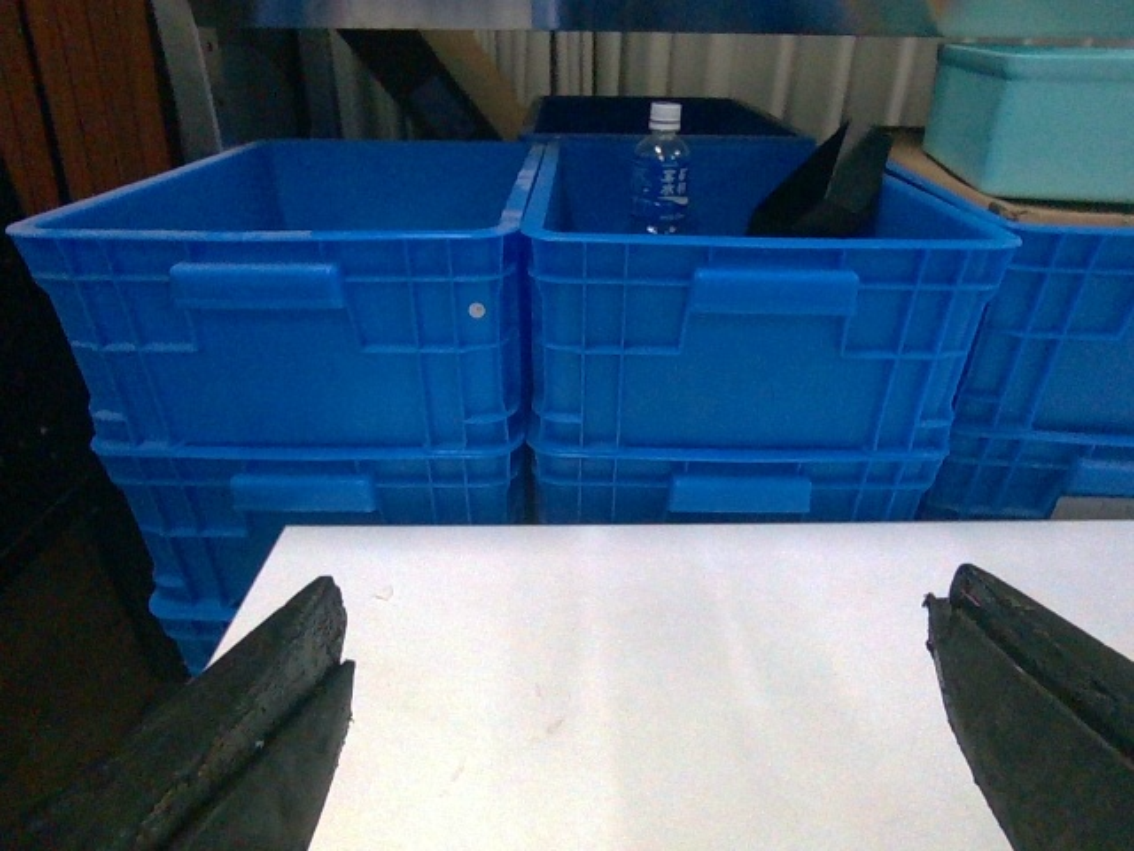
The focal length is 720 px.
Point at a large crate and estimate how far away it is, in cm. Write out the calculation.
Pixel: (270, 293)
Opposite edges: (46, 290), (517, 295)
Size in pixels = √((517 − 46)² + (295 − 290)²) = 471 px
Actual size ≈ 30.4 cm
Distance from the camera = focal length × actual size ÷ size in pixels = 720 × 30.4 ÷ 471 = 46.5 cm
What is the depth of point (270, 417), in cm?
50.0
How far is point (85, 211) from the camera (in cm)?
49.3
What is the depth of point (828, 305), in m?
0.449
